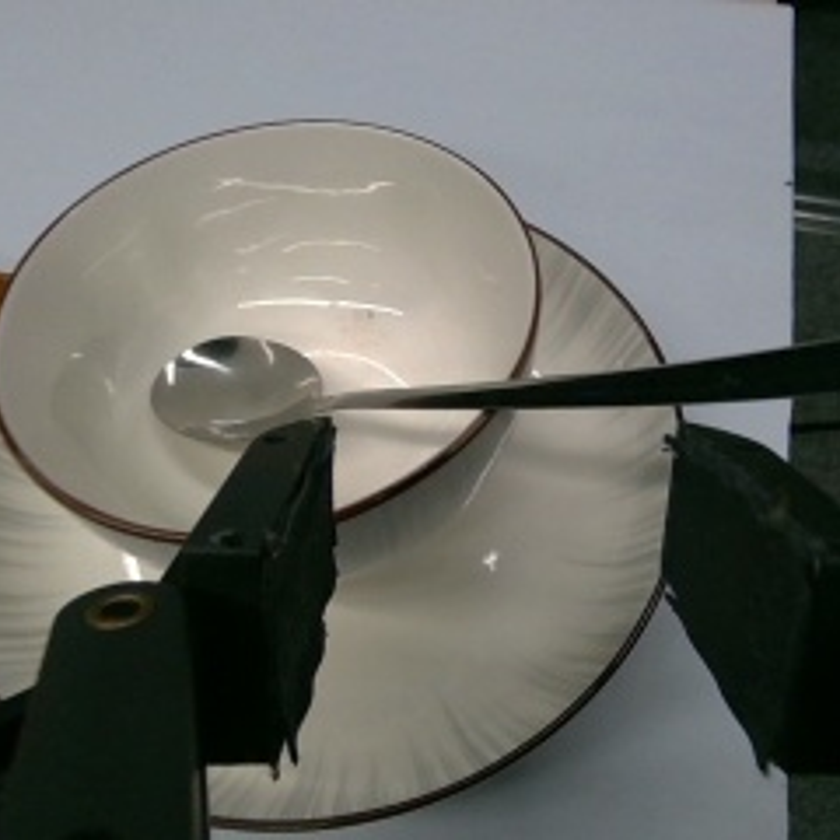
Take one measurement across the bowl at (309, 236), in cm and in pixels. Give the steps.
Physical size: about 11.6 cm
Edges: (0, 427), (495, 187)
Size in the image = sqrt((495 - 0)^2 + (427 - 187)^2) = 550 px
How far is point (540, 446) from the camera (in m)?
0.211
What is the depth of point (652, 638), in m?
0.195
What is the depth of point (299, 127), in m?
0.191
